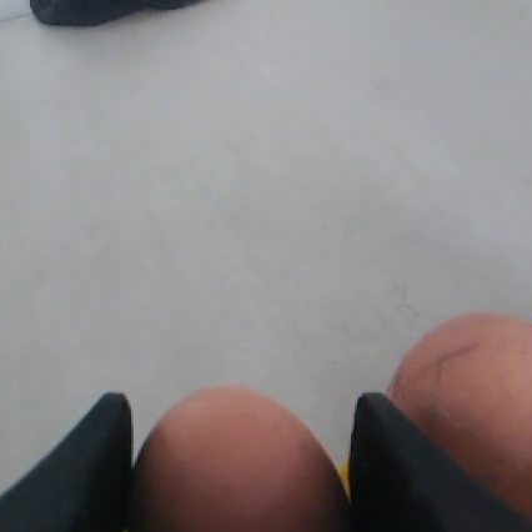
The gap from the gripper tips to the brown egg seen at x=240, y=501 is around 0.021 m.
